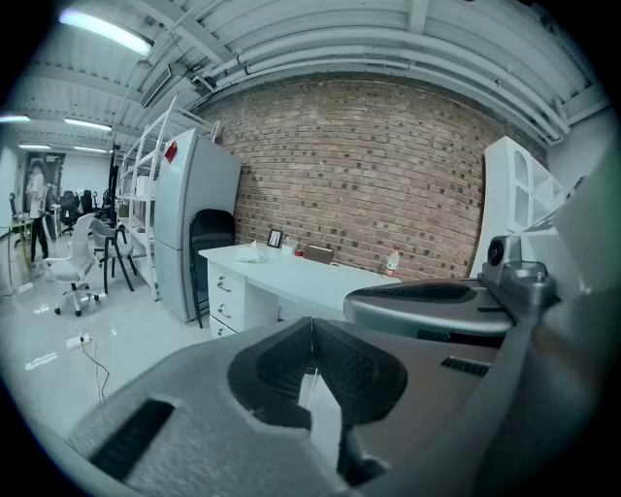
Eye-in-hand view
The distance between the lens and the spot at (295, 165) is 44 in.
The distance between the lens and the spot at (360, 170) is 39 in.
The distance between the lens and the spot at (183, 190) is 30 in.
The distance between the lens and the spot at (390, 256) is 34 in.
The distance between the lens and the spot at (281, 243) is 49 in.
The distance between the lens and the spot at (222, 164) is 39 in.
